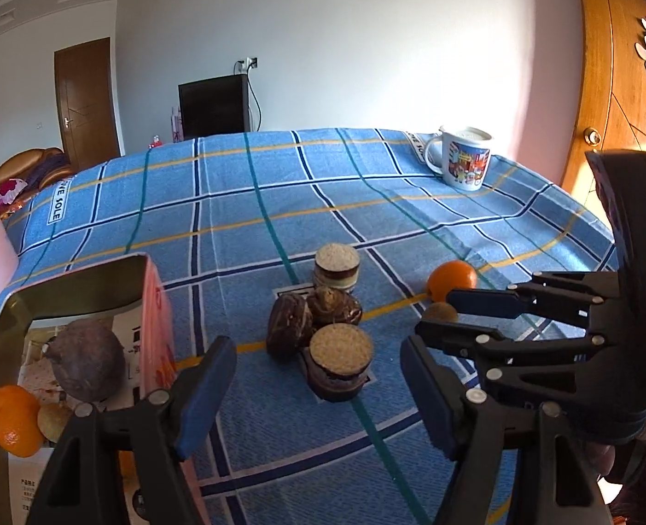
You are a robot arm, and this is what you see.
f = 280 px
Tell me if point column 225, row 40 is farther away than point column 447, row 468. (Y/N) Y.
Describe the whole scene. Black gripper fingers reach over a surface covered with a blue plaid cloth, where small brown items, an orange fruit and a patterned mug sit. On the left is a pink container with a gold-coloured inside, holding a dark round item and orange fruit. Behind are pale walls, a dark screen and two wooden doors.
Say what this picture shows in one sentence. Black robotic grippers are positioned over a blue plaid cloth with a cluster of small brown items, an orange fruit, a mug and a pink container on it.
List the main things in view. Plaid cloth, pink container, orange fruit, dark round item, brown items, mug, black grippers, dark screen, doors
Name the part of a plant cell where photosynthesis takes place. The chloroplast
